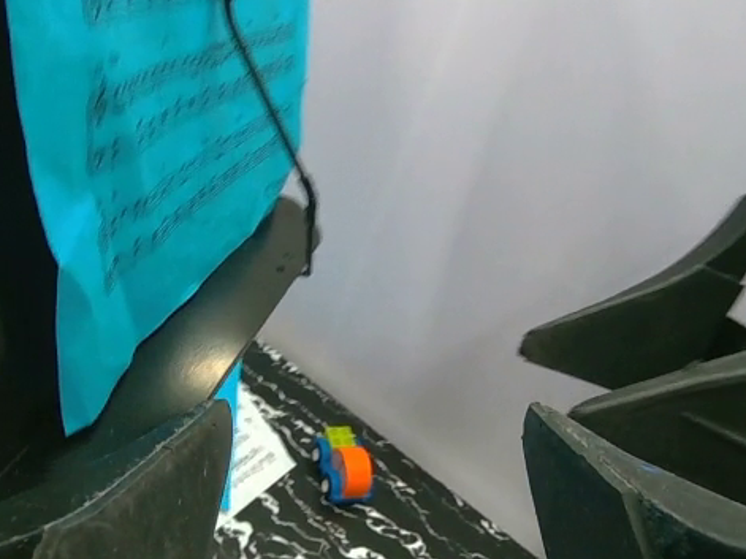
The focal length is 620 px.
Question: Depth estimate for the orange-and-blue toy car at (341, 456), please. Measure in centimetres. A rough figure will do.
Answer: Approximately 76 cm.

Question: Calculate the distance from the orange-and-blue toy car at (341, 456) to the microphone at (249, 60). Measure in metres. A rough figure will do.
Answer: Close to 0.59 m.

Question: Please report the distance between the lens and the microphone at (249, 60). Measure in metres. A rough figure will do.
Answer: 0.21 m, roughly.

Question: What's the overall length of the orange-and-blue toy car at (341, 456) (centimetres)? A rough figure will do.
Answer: 10 cm or so.

